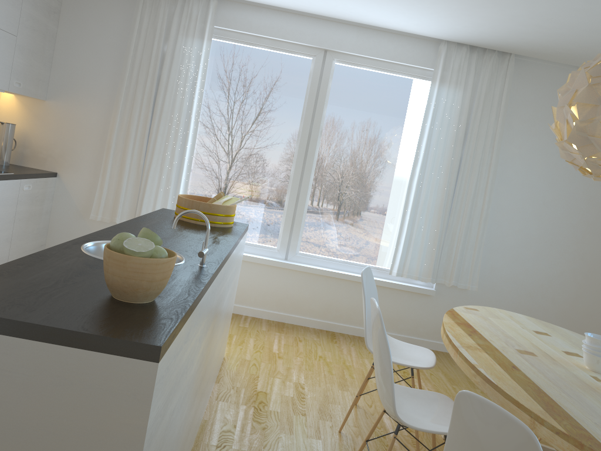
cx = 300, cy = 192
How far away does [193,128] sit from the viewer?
454cm

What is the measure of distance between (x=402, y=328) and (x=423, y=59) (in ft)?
7.90

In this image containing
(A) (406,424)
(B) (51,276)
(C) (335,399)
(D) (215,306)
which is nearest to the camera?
(B) (51,276)

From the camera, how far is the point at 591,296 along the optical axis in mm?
4710

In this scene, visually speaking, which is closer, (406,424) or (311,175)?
(406,424)

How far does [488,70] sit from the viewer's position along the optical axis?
4508 mm

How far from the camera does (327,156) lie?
185 inches

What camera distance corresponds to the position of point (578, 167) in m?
2.35

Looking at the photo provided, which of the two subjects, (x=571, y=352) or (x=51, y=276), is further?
(x=571, y=352)

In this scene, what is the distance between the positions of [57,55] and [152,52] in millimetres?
853

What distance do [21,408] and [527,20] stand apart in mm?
3708

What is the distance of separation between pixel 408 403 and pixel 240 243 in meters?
1.33

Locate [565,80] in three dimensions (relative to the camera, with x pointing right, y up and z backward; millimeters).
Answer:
(2344, 995, -4595)

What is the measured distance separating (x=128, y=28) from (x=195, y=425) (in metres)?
3.42

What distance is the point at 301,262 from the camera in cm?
471

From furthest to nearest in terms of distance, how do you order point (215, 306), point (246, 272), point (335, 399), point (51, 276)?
point (246, 272)
point (335, 399)
point (215, 306)
point (51, 276)

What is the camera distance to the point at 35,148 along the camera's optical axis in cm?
456

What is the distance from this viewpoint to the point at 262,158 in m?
4.68

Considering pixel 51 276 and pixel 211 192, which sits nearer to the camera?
pixel 51 276

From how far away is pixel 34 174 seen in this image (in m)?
4.17

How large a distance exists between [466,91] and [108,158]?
10.4 feet

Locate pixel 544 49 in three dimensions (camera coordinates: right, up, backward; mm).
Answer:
(1973, 1157, -4203)

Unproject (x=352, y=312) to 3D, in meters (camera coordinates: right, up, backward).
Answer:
(0.47, -1.08, -4.68)
